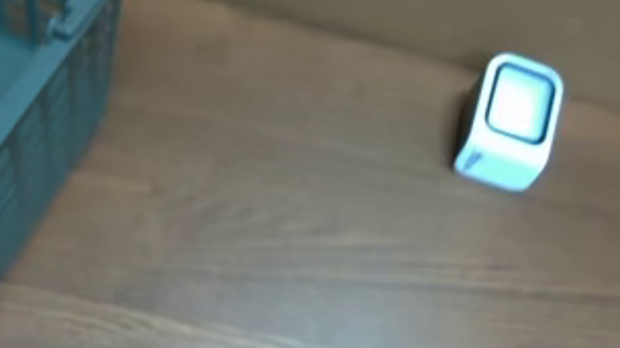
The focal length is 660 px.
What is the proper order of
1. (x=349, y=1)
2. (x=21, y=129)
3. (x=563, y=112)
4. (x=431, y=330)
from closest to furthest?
1. (x=21, y=129)
2. (x=431, y=330)
3. (x=349, y=1)
4. (x=563, y=112)

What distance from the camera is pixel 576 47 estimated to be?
77.1 cm

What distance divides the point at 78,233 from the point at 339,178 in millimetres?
265

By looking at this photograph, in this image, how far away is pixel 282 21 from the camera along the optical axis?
79.3 centimetres

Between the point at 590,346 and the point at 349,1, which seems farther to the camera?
the point at 349,1

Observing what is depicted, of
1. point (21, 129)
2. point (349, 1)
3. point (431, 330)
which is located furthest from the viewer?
point (349, 1)

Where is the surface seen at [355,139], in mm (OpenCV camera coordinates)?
(51, -39, 737)

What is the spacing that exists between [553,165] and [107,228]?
0.51 metres

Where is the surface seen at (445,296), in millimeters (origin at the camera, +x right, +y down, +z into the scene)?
(137, 122, 672)

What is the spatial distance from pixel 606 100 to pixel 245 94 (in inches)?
18.38

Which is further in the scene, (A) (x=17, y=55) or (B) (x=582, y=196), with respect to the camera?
(B) (x=582, y=196)

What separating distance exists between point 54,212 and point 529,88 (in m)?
0.50

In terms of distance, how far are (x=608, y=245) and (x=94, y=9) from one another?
0.61 m

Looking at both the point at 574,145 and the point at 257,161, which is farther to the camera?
the point at 574,145

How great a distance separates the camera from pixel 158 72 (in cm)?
72.3

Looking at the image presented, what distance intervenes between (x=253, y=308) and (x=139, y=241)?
0.12 m

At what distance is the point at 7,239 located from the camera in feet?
1.66

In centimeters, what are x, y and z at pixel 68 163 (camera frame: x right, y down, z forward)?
(-21.1, -1.0, 58.6)

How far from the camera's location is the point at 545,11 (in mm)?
730

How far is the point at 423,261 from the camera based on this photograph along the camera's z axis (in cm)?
68.4

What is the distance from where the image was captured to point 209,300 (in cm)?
61.9

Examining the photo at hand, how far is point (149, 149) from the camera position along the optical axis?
2.221 ft

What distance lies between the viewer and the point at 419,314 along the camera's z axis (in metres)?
0.66
